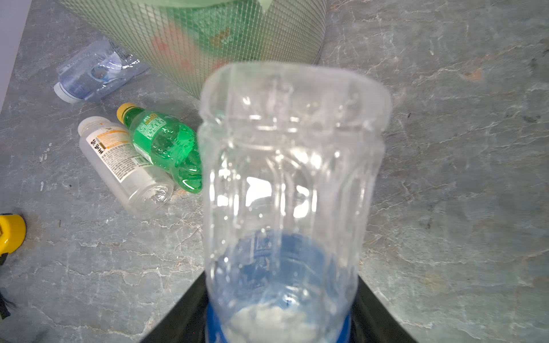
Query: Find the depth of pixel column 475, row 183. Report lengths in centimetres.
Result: 19.9 centimetres.
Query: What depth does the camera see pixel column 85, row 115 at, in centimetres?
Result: 33.6 centimetres.
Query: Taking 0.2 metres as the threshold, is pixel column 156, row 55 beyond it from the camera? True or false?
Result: False.
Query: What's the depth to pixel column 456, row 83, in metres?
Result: 0.215 metres.
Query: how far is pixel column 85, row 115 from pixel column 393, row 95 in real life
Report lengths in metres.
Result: 0.484 metres.
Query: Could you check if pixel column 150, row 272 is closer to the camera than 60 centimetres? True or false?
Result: True.
